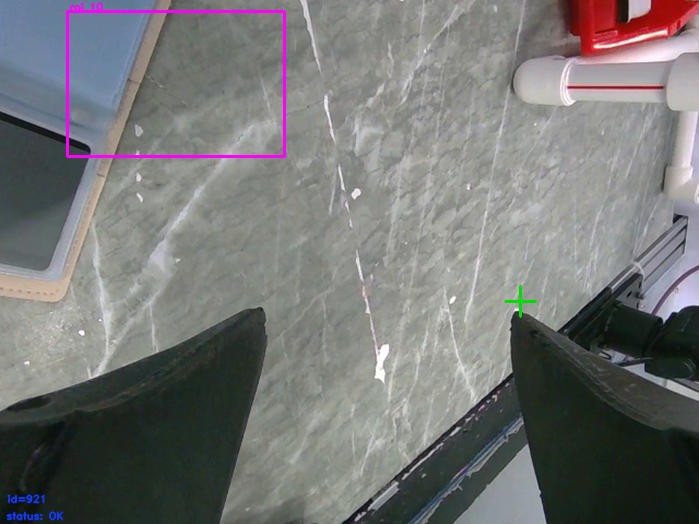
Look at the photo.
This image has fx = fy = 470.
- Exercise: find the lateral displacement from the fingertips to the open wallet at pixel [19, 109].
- My estimate is 13.7 centimetres to the left.
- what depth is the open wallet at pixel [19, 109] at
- About 17.2 centimetres from the camera.
